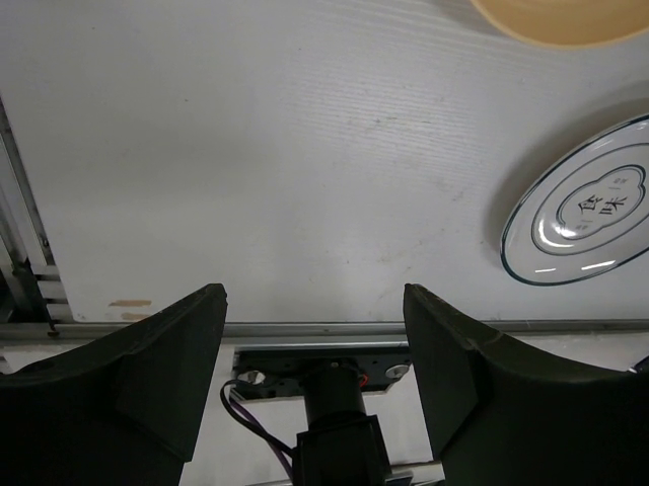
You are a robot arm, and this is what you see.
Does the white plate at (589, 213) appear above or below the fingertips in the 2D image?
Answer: above
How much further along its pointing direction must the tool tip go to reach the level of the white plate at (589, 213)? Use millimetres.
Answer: 151 millimetres
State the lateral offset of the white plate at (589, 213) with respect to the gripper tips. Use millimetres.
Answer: 229 millimetres right
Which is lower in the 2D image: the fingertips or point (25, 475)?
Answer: point (25, 475)
